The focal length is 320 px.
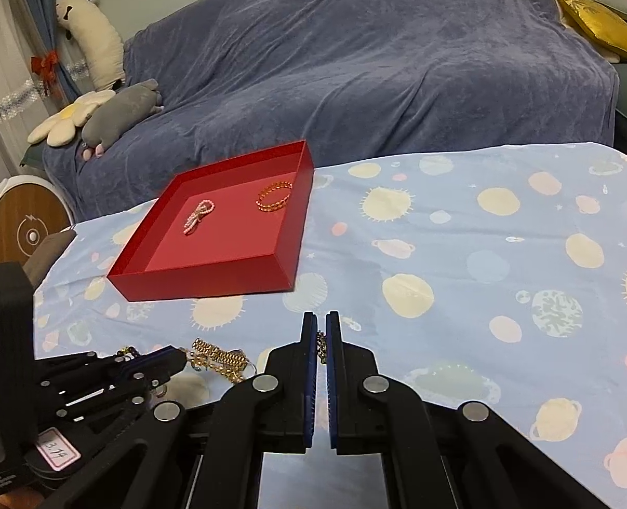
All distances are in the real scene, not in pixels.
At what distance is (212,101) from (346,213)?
3.238 feet

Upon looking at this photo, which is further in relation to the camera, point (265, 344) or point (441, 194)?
point (441, 194)

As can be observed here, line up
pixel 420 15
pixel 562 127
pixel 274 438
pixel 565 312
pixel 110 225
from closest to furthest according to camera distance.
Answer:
pixel 274 438 → pixel 565 312 → pixel 110 225 → pixel 562 127 → pixel 420 15

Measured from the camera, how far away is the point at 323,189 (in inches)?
17.04

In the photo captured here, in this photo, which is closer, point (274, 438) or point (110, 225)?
point (274, 438)

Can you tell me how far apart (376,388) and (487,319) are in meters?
0.198

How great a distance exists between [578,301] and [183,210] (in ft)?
1.819

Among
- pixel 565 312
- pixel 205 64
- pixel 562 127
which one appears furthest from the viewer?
pixel 205 64

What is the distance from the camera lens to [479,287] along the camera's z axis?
0.255 metres

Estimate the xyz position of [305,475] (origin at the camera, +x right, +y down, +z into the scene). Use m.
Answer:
(-0.007, 0.154, 0.184)

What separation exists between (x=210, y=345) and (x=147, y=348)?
3.40 inches

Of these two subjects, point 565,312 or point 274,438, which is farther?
point 565,312

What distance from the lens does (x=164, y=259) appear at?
1.366 feet

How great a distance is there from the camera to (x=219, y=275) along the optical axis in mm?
308

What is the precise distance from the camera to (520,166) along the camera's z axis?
353mm

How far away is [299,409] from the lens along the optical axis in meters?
0.077

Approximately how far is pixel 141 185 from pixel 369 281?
1.041 metres

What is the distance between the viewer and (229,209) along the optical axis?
0.462m

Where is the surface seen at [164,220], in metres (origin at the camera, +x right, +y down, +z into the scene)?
(-0.237, -0.051, 0.467)

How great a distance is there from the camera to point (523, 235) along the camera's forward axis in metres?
0.277

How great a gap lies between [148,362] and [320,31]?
122.6 cm

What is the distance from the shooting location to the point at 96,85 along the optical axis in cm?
142.8

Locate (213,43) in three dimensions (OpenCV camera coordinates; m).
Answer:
(-0.453, -0.931, 1.150)
